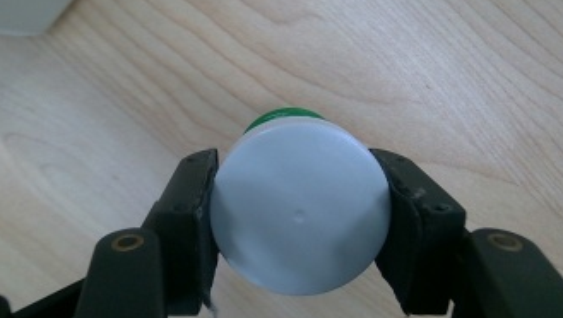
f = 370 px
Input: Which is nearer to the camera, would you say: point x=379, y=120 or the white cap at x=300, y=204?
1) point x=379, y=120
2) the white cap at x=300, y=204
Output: 2)
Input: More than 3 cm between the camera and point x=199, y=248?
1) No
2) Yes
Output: 2)
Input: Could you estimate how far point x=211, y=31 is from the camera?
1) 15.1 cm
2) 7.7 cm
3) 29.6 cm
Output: 1)
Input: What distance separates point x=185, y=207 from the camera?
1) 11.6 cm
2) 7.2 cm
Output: 2)
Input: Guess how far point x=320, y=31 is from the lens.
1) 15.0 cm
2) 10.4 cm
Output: 1)
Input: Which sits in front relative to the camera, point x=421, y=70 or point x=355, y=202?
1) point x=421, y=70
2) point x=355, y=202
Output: 2)
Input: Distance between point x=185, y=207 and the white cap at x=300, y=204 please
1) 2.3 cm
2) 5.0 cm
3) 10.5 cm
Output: 1)
